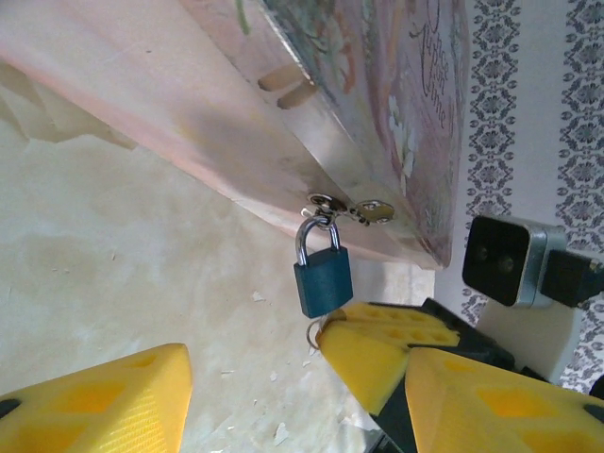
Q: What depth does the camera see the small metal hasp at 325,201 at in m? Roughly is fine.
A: 0.14 m
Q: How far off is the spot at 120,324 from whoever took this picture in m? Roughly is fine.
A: 0.14 m
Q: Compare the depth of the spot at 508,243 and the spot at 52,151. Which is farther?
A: the spot at 508,243
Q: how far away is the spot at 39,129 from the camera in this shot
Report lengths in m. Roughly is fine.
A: 0.11 m
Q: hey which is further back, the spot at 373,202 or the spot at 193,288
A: the spot at 193,288
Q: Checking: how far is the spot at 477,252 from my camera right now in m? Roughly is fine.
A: 0.20 m
